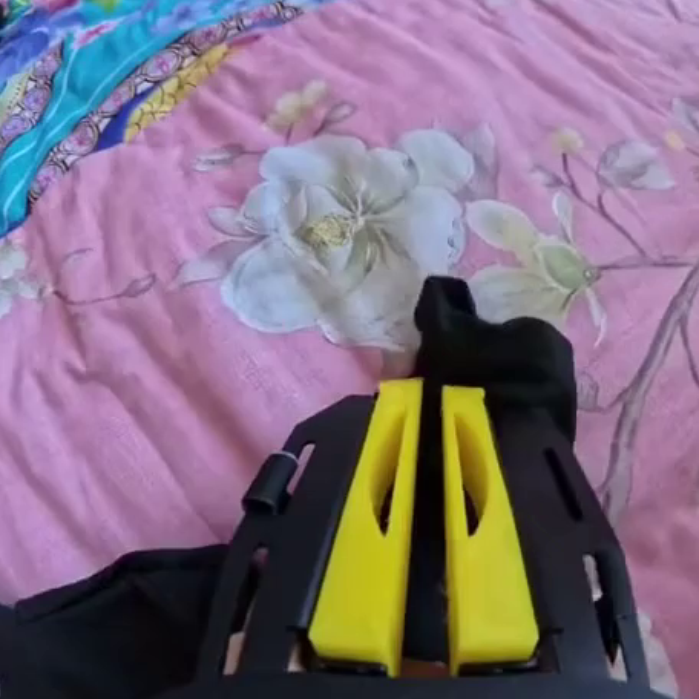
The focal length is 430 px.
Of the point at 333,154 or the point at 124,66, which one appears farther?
the point at 124,66

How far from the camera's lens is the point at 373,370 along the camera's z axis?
7.90 inches

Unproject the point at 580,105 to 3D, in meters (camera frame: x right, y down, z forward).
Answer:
(0.148, -0.171, 0.238)

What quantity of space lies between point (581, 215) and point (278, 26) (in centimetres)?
27.1

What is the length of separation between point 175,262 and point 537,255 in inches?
7.49

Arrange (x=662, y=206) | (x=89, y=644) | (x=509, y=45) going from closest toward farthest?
1. (x=89, y=644)
2. (x=662, y=206)
3. (x=509, y=45)

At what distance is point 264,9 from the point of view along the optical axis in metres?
0.298

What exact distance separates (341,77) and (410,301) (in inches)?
6.68

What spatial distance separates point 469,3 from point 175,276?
1.027ft

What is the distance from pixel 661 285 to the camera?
0.653ft

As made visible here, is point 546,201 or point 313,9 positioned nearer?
point 546,201

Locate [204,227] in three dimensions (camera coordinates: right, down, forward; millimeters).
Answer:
(-80, -66, 228)

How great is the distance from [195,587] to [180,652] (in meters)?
0.033

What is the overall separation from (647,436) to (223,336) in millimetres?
220

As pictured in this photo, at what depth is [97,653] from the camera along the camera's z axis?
0.160m

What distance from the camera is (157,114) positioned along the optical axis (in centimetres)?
28.7

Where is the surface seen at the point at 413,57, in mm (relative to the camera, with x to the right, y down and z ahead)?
(35, -202, 259)

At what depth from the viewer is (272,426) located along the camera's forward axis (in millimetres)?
197

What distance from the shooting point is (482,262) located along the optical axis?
0.679ft

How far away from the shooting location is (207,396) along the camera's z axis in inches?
8.02

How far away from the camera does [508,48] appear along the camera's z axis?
0.857 feet

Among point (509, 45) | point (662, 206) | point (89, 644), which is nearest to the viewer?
point (89, 644)

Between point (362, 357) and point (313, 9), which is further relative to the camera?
point (313, 9)
